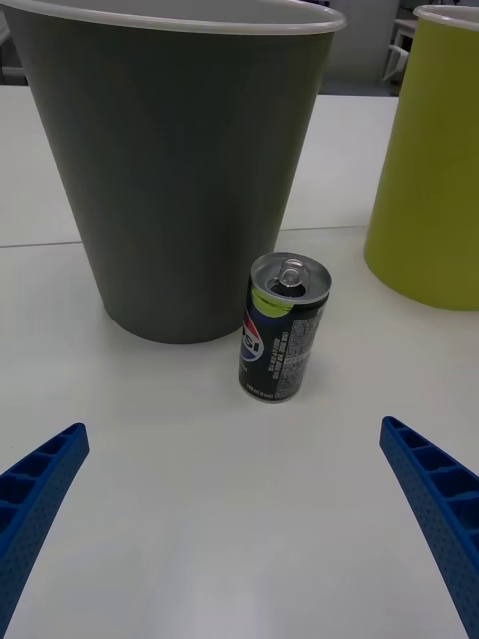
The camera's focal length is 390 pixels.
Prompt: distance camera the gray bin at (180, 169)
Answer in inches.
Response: 8.7 in

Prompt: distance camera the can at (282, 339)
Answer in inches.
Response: 10.0 in

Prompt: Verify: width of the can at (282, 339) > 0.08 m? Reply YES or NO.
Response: NO

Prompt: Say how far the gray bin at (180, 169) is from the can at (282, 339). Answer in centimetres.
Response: 12.0 cm

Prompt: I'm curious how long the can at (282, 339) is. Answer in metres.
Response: 0.114 m

